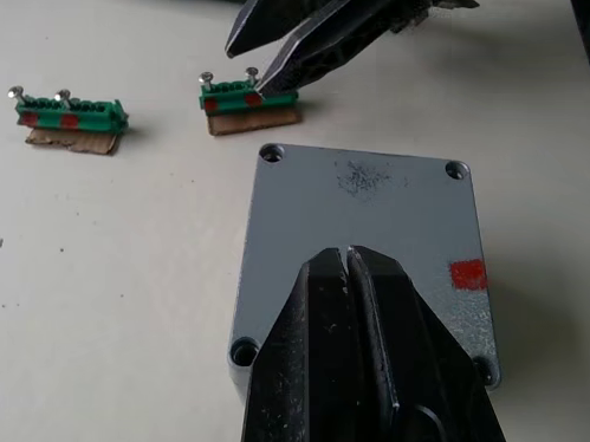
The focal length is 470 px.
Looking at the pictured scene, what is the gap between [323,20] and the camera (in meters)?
0.191

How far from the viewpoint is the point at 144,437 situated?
0.161 m

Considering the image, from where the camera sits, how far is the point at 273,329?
0.233 feet

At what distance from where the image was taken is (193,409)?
0.548 feet

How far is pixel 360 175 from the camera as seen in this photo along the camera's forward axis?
153mm

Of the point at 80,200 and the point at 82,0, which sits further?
the point at 82,0

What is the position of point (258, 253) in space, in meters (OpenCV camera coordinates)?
(-0.010, 0.009, 0.133)

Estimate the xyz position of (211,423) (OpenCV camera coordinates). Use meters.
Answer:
(-0.030, 0.072, 0.165)

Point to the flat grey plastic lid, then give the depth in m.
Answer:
(365, 214), 0.146 m

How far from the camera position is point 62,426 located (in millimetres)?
162

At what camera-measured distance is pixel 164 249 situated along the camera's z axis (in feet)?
0.654

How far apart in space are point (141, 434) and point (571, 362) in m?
0.165

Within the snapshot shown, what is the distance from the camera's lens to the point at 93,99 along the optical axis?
0.241 metres

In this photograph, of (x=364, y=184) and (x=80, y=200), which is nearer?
(x=364, y=184)

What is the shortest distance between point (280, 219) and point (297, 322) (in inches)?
2.97

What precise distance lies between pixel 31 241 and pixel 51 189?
0.088 feet

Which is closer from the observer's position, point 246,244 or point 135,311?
point 246,244

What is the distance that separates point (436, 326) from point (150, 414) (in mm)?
130
